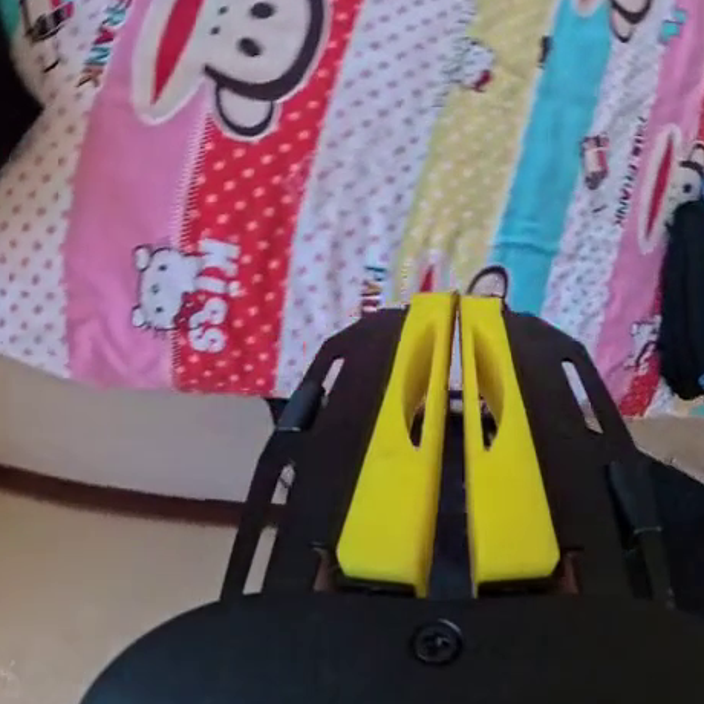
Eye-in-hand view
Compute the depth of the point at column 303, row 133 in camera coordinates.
Roughly 0.336 m from the viewpoint.
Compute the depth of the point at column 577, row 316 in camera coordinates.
Roughly 0.471 m from the viewpoint.
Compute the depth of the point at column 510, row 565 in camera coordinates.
Roughly 0.061 m from the viewpoint.
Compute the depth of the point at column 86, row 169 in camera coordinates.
Roughly 0.311 m from the viewpoint.
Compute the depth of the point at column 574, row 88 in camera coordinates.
Roughly 0.370 m from the viewpoint.
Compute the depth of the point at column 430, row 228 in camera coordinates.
Roughly 0.391 m from the viewpoint.
